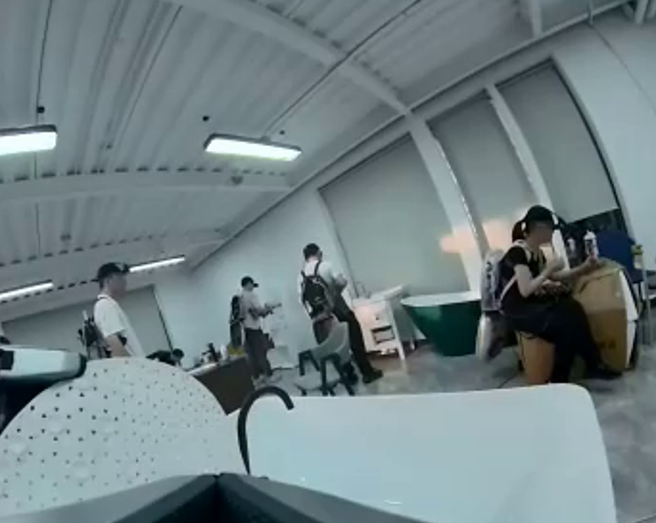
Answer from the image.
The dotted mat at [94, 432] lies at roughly 0.17 meters from the camera.
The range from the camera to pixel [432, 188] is 3.72 meters.
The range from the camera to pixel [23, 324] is 3.01 meters.
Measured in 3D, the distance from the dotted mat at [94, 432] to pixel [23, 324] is 5.57 meters.
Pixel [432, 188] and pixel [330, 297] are 1.94 meters apart.
